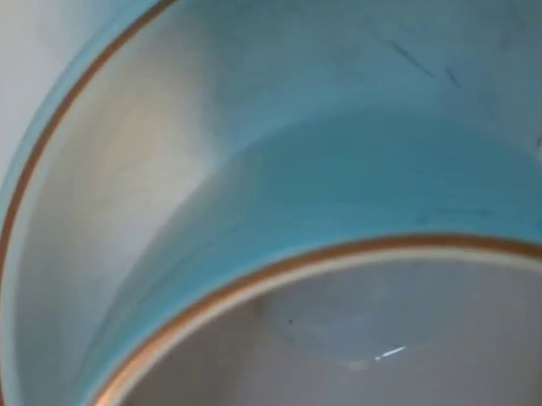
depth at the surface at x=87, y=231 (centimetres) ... 14.6
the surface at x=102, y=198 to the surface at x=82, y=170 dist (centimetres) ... 0.5
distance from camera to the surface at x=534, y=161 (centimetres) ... 14.0
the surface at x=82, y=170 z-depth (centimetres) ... 14.4
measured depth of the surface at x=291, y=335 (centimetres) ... 14.3
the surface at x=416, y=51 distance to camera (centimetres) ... 13.6
